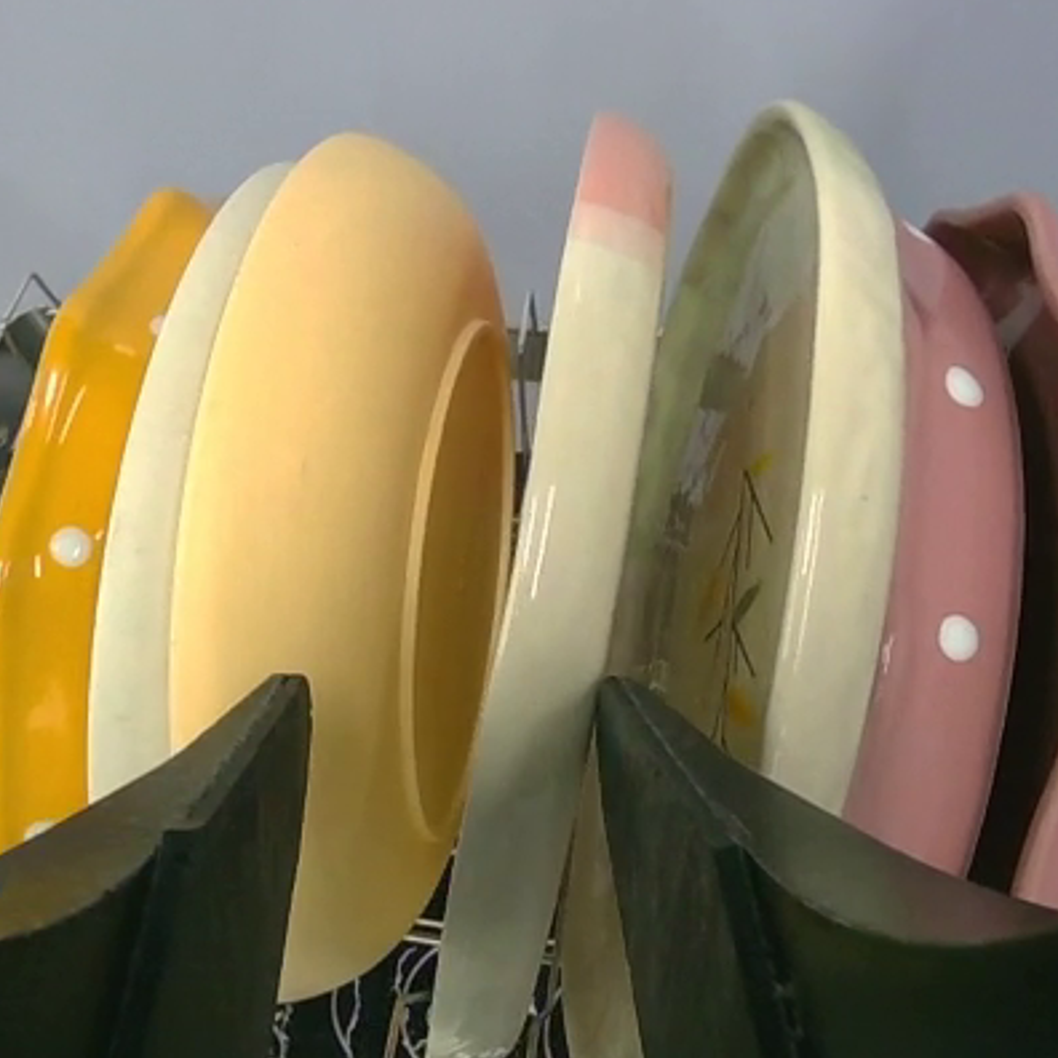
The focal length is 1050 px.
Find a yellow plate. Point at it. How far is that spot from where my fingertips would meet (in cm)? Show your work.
Where the fingertips would meet: pixel (449, 703), depth ≈ 14.9 cm
Yellow plate: pixel (348, 476), depth ≈ 17.2 cm
Forward = object depth − fingertip depth = 17.2 − 14.9 = 2.3 cm
Right of the fingertips ≈ -1.7 cm
Down from the fingertips ≈ -3.4 cm
Total distance = √(forward² + right² + down²) = √(2.3² + (-1.7)² + (-3.4)²) = 4.4 cm
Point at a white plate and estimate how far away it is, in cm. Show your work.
Location: (538, 714)
Opposite edges: (510, 593), (610, 611)
Size in pixels = √((610 − 510)² + (611 − 593)²) = 102 px
Actual size ≈ 1.4 cm
Depth = focal length × actual size ÷ size in pixels = 1050 × 1.4 ÷ 102 = 14.4 cm
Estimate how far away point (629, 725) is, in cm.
12.5
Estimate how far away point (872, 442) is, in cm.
14.0
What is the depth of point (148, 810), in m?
0.09
